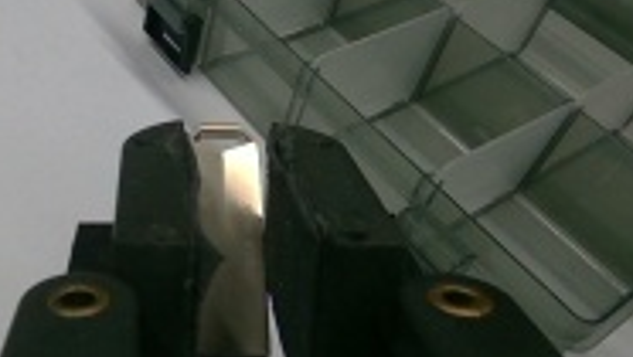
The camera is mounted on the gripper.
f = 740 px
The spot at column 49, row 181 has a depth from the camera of 22 cm.
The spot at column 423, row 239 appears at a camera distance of 20 cm.
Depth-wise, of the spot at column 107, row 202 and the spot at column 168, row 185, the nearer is the spot at column 168, row 185.
